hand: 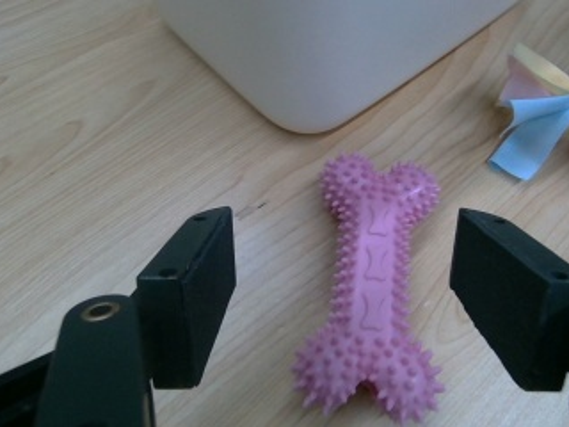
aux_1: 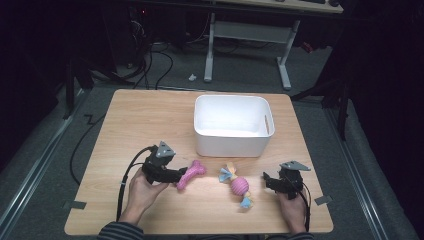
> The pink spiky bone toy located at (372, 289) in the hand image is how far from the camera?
Roughly 156 mm from the viewpoint.
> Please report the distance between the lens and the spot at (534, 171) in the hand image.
203 mm or so.
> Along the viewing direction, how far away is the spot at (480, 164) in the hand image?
That's 216 mm.
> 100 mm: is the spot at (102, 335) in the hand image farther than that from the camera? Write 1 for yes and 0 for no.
0
